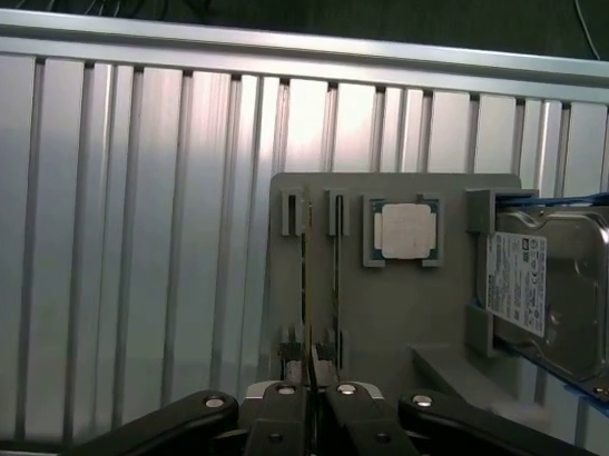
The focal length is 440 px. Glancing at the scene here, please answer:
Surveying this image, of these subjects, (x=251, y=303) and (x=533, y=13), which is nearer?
(x=251, y=303)

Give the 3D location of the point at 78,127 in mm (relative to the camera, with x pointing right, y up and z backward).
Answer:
(-184, 82, -346)

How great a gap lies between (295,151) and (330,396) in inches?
10.71

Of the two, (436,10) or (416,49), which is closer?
(416,49)

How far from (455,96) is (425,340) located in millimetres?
204

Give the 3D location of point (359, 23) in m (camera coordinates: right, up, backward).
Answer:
(0.146, 0.548, -1.169)

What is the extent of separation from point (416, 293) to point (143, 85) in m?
0.281

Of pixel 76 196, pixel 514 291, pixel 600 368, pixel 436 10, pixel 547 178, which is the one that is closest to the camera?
pixel 600 368

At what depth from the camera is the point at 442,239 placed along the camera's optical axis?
1.156ft

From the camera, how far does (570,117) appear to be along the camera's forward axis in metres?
0.374

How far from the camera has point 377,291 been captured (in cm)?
35.8

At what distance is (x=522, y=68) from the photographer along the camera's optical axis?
36.5cm

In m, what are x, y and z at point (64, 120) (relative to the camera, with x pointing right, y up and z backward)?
(-0.196, 0.087, -0.345)

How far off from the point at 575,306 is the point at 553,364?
0.041m

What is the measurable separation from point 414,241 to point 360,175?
2.69 inches

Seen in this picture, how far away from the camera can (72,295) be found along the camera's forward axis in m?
0.350

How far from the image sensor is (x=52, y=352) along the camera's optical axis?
350mm

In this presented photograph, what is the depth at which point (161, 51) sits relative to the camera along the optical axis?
0.349 meters

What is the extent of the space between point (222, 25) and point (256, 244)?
0.980 meters

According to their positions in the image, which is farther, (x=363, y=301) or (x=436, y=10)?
(x=436, y=10)

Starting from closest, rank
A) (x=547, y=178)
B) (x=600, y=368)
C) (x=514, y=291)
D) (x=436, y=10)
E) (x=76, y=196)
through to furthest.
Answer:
1. (x=600, y=368)
2. (x=514, y=291)
3. (x=76, y=196)
4. (x=547, y=178)
5. (x=436, y=10)

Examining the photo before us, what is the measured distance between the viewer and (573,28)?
1224 millimetres

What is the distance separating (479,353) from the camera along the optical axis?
352 millimetres
